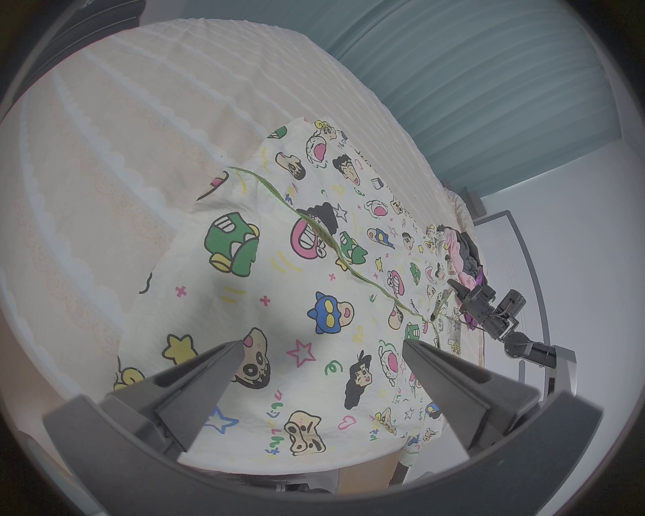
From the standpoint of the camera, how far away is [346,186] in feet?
0.820

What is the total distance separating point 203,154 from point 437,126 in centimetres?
154.7

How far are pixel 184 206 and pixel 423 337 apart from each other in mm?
384

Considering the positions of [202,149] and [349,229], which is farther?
[349,229]

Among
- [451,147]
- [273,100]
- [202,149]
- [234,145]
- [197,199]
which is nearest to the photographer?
[197,199]

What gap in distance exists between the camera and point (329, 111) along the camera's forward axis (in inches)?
12.27

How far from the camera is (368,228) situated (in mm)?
257

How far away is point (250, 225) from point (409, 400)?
331mm

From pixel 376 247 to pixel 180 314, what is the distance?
0.807 ft

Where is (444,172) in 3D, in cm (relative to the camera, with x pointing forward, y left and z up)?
(128.2, -111.7, 77.2)

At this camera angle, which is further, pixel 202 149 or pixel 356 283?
pixel 356 283

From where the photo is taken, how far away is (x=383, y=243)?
10.74 inches

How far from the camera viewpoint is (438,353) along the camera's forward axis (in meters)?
0.064

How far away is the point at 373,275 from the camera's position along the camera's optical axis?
0.227m

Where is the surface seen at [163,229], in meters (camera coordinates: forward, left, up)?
(0.099, 0.114, 0.020)

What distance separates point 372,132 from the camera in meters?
0.438

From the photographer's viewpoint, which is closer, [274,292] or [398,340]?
[274,292]

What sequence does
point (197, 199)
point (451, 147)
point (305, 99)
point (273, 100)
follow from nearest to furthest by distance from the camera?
point (197, 199)
point (273, 100)
point (305, 99)
point (451, 147)

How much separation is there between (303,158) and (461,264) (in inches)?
23.15

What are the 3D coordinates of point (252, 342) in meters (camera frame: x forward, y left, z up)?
(0.109, 0.048, -0.059)

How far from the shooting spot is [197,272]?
0.327ft

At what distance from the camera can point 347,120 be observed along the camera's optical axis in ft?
1.153

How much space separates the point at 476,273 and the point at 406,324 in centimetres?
49.9
